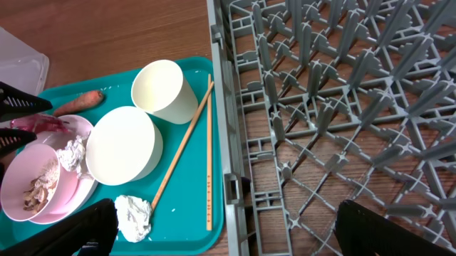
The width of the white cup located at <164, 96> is 0.094 metres.
